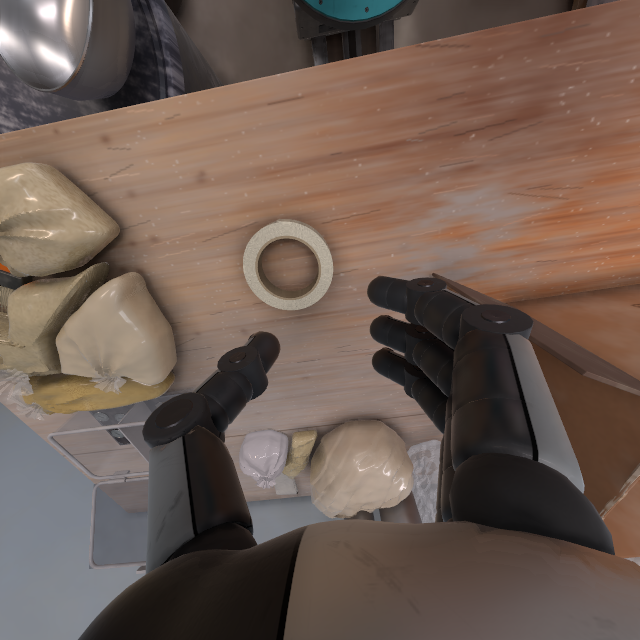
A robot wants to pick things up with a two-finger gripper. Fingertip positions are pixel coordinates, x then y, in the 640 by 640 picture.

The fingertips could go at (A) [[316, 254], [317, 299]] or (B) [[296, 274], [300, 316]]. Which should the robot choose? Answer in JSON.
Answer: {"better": "B", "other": "finger_hits_object"}

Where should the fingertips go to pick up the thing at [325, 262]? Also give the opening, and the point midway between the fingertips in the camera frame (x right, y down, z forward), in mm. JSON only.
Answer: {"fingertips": [[239, 246], [271, 258]], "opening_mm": 42, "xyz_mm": [-82, -87, 302]}

